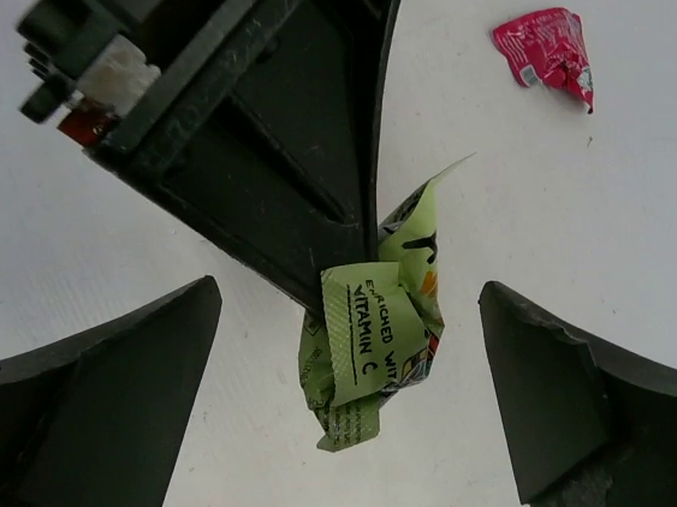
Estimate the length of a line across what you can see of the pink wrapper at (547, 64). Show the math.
Actual size ≈ 6.0 cm
Edges: (512, 72), (587, 57)
Size in the image = √((587 − 512)² + (72 − 57)²) = 76 px
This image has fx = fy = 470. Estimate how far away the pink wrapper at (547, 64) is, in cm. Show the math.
Depth = focal length × actual size ÷ size in the image = 470 × 6.0 ÷ 76 = 37.1 cm
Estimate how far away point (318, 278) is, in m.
0.125
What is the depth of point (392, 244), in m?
0.141
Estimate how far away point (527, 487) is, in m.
0.108
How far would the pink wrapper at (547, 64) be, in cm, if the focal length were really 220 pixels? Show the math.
Depth = focal length × actual size ÷ size in the image = 220 × 6.0 ÷ 76 = 17.4 cm
